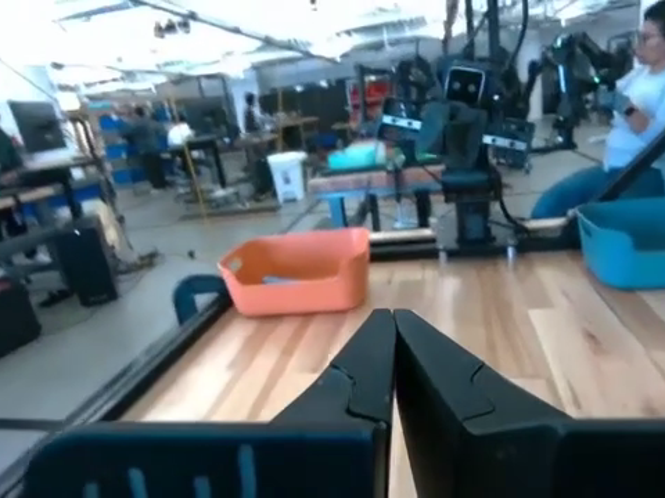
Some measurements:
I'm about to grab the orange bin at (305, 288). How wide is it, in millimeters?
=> 190 mm.
